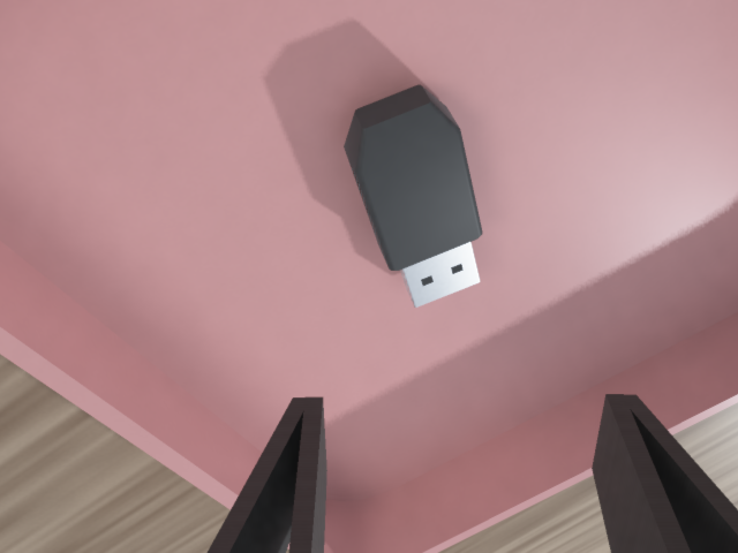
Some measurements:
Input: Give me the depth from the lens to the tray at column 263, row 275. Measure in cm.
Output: 14.4 centimetres
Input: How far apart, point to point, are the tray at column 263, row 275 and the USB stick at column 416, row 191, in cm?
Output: 3.0 centimetres
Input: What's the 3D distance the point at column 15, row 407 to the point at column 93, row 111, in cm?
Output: 6.4 centimetres
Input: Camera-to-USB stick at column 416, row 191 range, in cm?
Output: 13.0 centimetres
